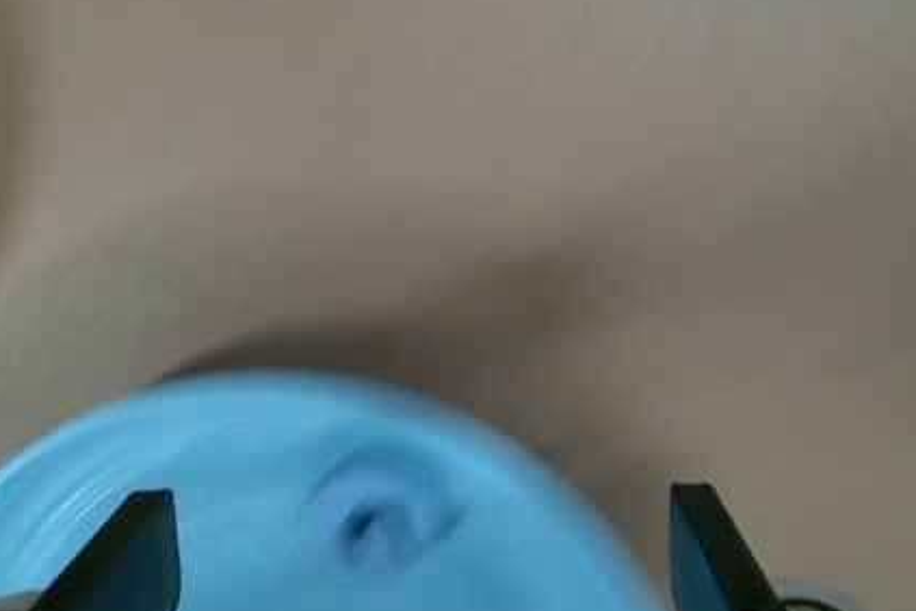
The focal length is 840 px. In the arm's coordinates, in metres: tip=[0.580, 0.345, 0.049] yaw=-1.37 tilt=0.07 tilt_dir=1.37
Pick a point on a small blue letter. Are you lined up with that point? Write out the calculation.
Small blue letter: pixel (373, 512)
Spot straight below the gripper: (442, 433)
Error right in the picture ≈ -0.018 m
Error up in the picture ≈ -0.024 m
Picture right, in the arm's axes = (cos(yaw), sin(yaw)) = (cos(-1.37), sin(-1.37)) = (0.199, -0.980)
Picture up, in the arm's axes = (-sin(yaw), cos(yaw)) = (0.980, 0.199)
Move = error right × picture right + error up × picture up = -0.018 × (0.199, -0.980) + (-0.024) × (0.980, 0.199) = (-0.027, 0.013) m
New position = tip + move = (0.580, 0.345) + (-0.027, 0.013) = (0.553, 0.358) m
Length of the move = √((-0.027)² + 0.013²) = 0.030 m
Lined up (within 0.02 m)? 0.030 ≥ 0.02, so no
